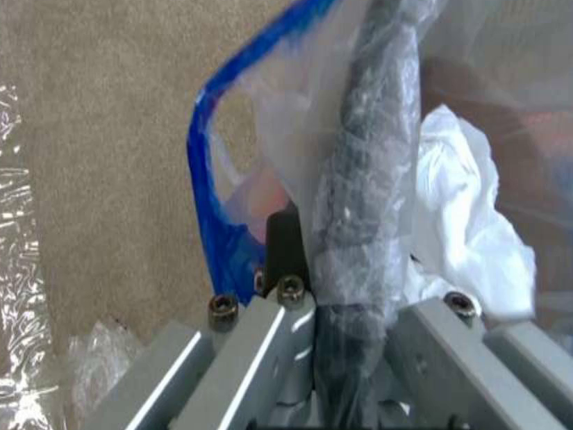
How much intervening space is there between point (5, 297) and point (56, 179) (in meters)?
0.108

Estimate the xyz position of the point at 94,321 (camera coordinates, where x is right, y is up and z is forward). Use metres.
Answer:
(-0.218, -0.091, 0.381)

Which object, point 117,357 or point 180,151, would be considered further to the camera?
point 180,151

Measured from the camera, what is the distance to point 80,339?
1.146 feet

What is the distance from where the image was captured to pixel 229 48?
0.459 metres

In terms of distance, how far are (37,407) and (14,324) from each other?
0.071 m

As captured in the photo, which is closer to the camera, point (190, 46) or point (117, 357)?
point (117, 357)

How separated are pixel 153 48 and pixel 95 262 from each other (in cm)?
21.2

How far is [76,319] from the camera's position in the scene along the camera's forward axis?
377 millimetres

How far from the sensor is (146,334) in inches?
15.37

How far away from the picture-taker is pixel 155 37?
1.417ft

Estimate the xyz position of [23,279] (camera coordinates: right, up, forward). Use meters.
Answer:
(-0.288, -0.053, 0.367)

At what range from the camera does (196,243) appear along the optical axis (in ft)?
1.365

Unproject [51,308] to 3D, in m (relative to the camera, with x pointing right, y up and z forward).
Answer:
(-0.261, -0.077, 0.371)

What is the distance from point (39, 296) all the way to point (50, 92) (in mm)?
177

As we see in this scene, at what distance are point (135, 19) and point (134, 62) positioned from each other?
0.044 meters

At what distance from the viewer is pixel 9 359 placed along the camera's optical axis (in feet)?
1.163

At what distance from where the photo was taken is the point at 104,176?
0.400 meters

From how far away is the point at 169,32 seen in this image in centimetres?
43.8

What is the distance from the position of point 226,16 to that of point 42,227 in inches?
11.88
